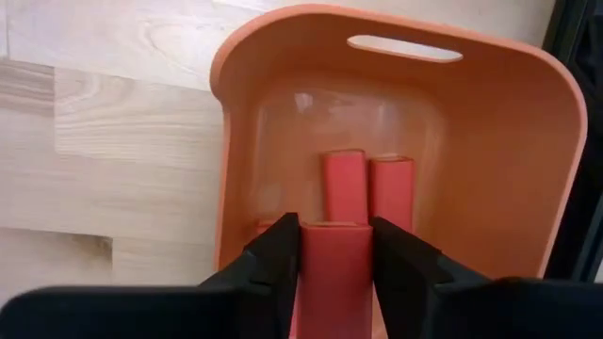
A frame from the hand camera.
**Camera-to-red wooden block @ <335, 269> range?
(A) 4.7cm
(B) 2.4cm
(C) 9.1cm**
C

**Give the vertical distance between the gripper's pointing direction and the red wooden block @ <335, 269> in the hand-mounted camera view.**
Down by 0.4cm.

